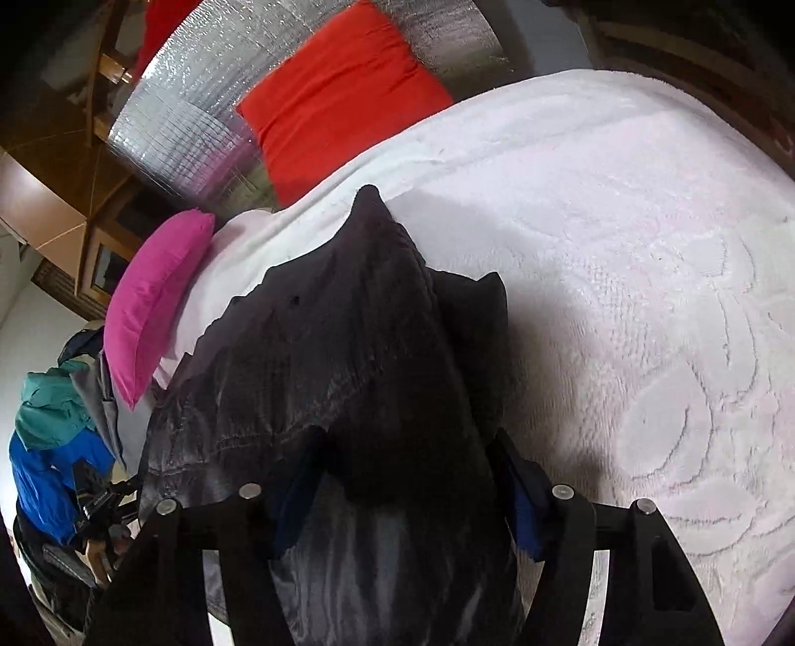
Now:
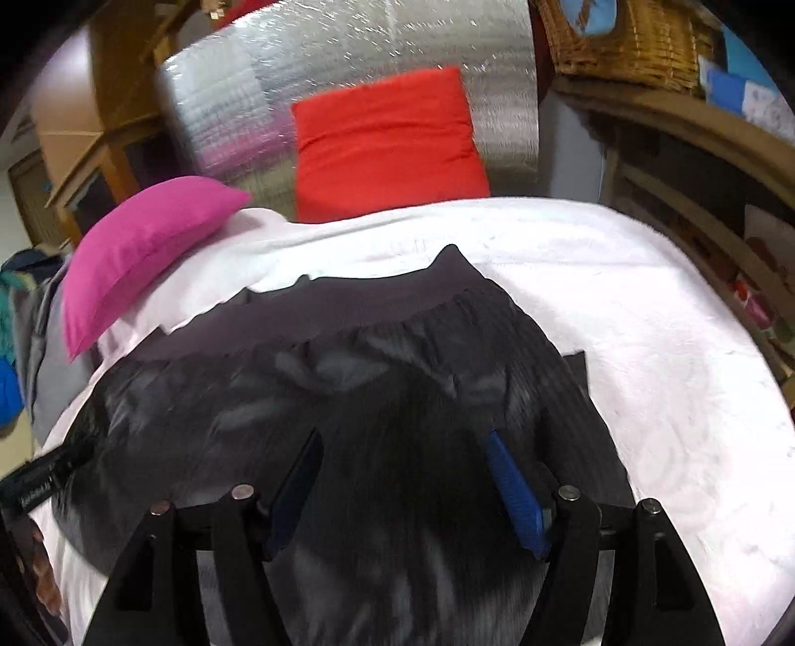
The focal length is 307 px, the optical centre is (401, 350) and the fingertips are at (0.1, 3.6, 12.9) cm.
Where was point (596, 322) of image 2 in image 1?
[556, 212]
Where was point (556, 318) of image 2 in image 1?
[498, 224]
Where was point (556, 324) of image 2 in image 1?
[497, 233]
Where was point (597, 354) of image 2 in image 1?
[556, 262]
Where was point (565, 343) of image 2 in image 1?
[507, 258]
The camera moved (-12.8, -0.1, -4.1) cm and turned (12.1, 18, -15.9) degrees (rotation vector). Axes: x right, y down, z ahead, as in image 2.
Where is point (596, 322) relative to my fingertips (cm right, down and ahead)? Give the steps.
In image 1: (556, 212)
Lens distortion: too large to triangulate
Depth by eye ≈ 24.3 cm
Right of the camera ≈ 18.1 cm
Down from the camera ≈ -2.6 cm
Offset = (right, down, depth) - fingertips = (18.1, -2.6, 24.3) - (0.1, 3.6, 12.9) = (18.0, -6.2, 11.4) cm
Between the fingers? no
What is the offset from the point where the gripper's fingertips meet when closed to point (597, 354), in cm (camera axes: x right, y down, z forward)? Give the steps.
In image 1: (556, 262)
Lens distortion: too large to triangulate
Depth by eye ≈ 22.1 cm
Right of the camera ≈ 16.6 cm
Down from the camera ≈ 0.3 cm
Offset = (right, down, depth) - fingertips = (16.6, 0.3, 22.1) - (0.1, 3.6, 12.9) = (16.5, -3.3, 9.2) cm
Between the fingers? no
